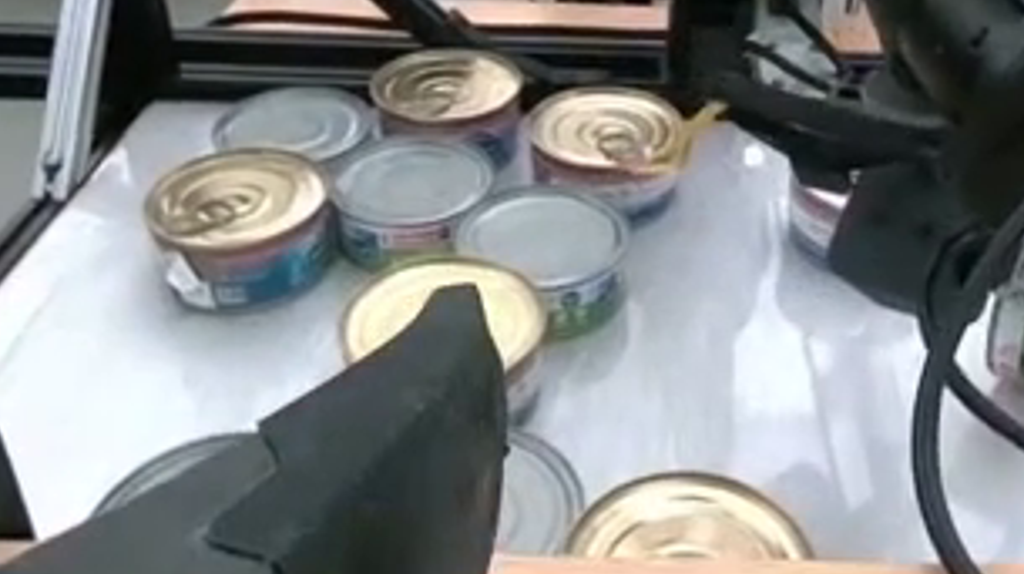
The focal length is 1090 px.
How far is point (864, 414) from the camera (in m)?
0.50
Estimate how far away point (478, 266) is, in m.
0.50
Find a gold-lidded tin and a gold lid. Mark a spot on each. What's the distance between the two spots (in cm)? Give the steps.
Gold-lidded tin: at (444, 92), depth ≈ 64.7 cm
Gold lid: at (236, 199), depth ≈ 54.0 cm
Offset across the image ≈ 10.1 cm
Depth offset = 64.7 - 54.0 = 10.7 cm
Distance = √(offset across the image² + depth offset²) = √(10.1² + 10.7²) = 14.7 cm
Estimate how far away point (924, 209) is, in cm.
36.3
